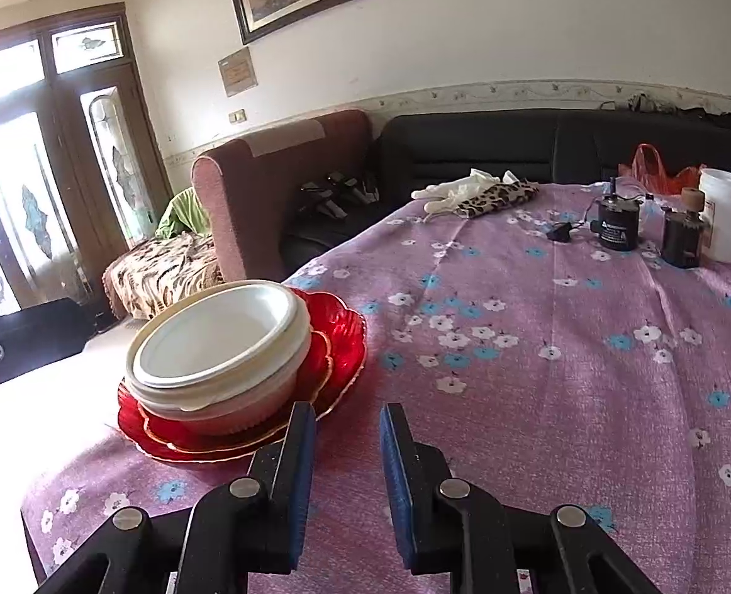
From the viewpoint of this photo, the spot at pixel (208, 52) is 219 cm away.
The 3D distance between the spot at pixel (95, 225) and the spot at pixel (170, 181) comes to 83 cm.
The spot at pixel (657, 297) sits 31 cm from the camera.
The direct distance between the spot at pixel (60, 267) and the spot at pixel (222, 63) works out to 195 cm.
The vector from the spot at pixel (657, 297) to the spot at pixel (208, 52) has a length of 293 cm.
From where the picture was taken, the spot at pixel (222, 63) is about 221 cm away.
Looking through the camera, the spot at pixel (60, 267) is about 230 cm away.
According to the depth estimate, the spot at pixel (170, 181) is 306 cm from the camera.
